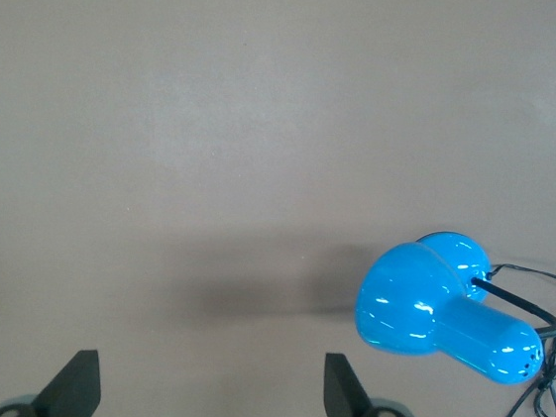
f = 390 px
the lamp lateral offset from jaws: 19.0 centimetres right
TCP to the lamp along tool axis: 16.0 centimetres
